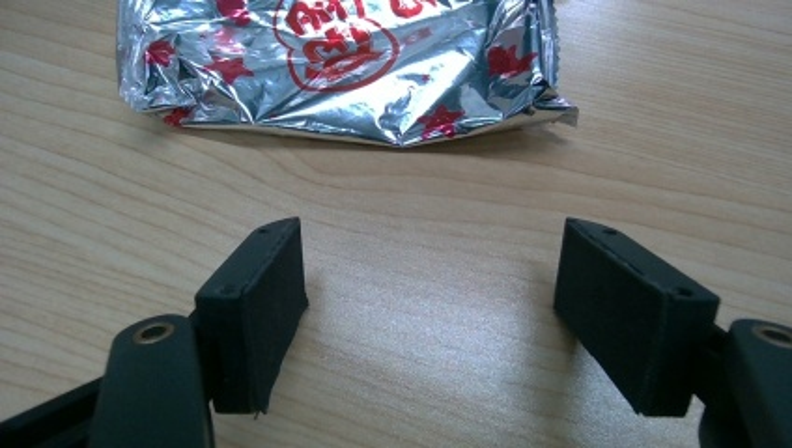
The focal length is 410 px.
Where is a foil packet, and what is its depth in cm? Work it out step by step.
Location: (346, 64)
Opposite edges: (118, 73), (557, 73)
Size in the image = 557 - 118 = 439 px
Actual size: about 14.3 cm
Depth = focal length * actual size / size in the image = 410 * 14.3 / 439 = 13.4 cm
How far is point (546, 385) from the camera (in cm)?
9.5
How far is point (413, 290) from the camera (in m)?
0.107
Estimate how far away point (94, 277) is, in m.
0.108
